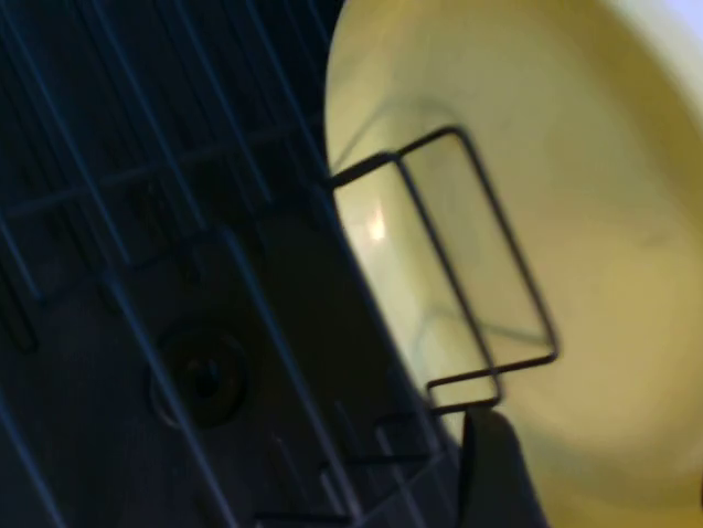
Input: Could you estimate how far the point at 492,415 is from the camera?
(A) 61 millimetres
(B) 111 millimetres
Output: B
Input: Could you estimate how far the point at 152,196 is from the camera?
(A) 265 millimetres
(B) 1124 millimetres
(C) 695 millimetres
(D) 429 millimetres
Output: A
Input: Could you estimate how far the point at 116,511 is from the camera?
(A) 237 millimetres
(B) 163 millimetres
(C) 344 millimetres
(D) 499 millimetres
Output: A
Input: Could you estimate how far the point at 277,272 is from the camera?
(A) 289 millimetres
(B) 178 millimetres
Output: A
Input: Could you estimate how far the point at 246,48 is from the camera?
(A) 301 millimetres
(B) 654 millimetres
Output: A
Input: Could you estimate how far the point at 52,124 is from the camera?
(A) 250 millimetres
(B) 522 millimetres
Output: A
